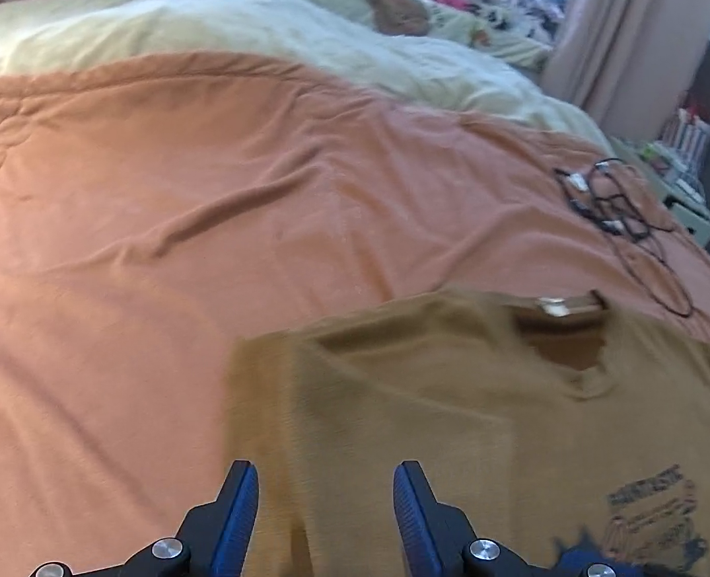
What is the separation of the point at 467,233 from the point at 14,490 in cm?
39.4

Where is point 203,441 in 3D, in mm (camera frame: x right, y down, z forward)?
(-77, 76, 185)

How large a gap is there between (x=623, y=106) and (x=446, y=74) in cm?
100.8

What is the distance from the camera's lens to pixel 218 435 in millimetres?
189

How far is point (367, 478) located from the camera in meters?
0.182

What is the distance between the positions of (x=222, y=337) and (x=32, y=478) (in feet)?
0.463

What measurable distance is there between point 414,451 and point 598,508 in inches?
5.32

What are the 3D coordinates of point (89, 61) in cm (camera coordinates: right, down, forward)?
(-31.8, -30.9, 37.4)

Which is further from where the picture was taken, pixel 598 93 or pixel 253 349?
pixel 598 93

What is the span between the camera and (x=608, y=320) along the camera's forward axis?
328 millimetres

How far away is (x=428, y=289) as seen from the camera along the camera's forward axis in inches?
11.77

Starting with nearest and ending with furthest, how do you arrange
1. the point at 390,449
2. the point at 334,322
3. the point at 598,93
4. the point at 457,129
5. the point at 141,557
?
the point at 141,557, the point at 390,449, the point at 334,322, the point at 457,129, the point at 598,93

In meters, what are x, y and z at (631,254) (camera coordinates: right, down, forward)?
(0.365, -0.062, 0.448)

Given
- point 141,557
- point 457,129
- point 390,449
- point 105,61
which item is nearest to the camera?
point 141,557

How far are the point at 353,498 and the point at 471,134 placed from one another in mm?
513

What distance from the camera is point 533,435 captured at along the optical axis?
0.734ft

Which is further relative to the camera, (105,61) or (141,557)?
(105,61)

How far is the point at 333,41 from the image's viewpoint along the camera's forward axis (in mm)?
602

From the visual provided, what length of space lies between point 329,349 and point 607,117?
59.60 inches

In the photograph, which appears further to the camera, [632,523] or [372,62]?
[372,62]

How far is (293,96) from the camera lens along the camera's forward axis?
455mm

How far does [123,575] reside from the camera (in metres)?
0.052

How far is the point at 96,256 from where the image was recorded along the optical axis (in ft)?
0.850
